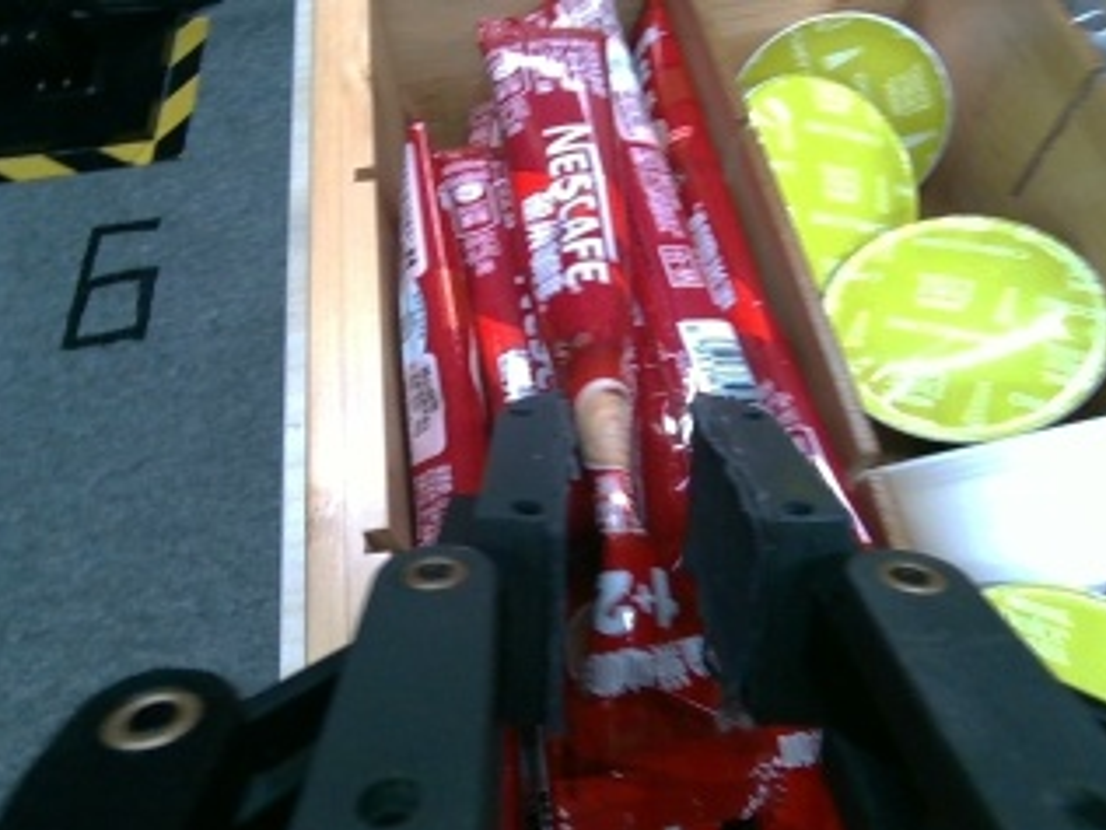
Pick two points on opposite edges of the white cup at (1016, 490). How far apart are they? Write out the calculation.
Real span ≈ 2.5 cm
Edge pixels: (1005, 438), (1036, 582)
Apparent span = √((1036 − 1005)² + (582 − 438)²) = 147 px
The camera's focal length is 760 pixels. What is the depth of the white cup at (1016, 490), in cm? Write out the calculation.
Depth = focal length × real span ÷ apparent span = 760 × 2.5 ÷ 147 = 12.9 cm
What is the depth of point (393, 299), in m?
0.132
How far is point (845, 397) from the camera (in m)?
0.115
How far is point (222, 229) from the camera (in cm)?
107.3
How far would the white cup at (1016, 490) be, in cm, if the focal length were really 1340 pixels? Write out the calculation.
Depth = focal length × real span ÷ apparent span = 1340 × 2.5 ÷ 147 = 22.8 cm
